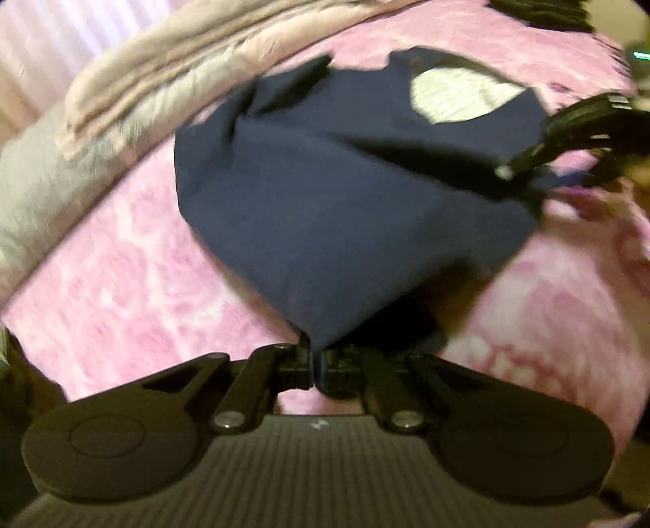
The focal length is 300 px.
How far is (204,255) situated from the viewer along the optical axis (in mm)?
260

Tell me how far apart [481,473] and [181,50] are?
0.637m

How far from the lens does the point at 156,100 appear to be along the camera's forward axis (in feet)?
1.329

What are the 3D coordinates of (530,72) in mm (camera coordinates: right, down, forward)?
(345, -311, 323)

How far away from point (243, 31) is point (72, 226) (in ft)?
1.597

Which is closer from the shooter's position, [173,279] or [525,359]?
[525,359]

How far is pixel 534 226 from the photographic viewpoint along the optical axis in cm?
20.2

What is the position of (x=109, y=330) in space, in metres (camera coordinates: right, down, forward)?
(-0.219, 0.071, 0.243)

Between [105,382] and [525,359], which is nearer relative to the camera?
[525,359]

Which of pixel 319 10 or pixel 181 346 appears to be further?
pixel 319 10

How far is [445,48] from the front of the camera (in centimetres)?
39.4

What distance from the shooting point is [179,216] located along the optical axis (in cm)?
29.5

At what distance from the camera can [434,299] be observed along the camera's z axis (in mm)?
193

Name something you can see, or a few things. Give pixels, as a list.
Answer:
- dark blue cloth garment [325, 211]

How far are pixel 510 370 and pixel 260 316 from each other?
18.7 centimetres

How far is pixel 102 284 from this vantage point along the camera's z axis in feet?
0.903

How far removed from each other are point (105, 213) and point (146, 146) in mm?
147

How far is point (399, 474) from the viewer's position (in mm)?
44
